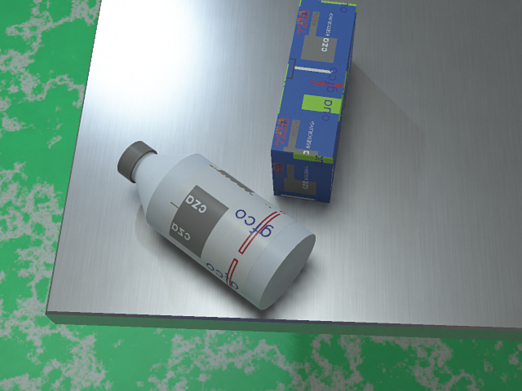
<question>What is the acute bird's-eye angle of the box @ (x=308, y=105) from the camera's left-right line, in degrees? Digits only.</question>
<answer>80</answer>
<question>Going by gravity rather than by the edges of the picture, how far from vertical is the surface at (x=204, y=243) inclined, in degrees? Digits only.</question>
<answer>41</answer>
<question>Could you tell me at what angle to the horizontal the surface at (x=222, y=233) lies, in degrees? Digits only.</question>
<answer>25</answer>
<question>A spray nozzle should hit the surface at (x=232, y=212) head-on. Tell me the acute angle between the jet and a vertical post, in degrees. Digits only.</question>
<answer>4</answer>
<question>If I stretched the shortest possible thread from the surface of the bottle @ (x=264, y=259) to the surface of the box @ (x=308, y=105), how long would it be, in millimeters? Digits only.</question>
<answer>20</answer>
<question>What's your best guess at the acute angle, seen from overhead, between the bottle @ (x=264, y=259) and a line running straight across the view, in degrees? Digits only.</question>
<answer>39</answer>
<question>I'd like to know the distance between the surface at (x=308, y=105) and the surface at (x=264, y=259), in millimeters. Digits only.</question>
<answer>118</answer>
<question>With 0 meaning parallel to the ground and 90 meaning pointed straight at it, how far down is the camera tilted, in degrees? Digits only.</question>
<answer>64</answer>
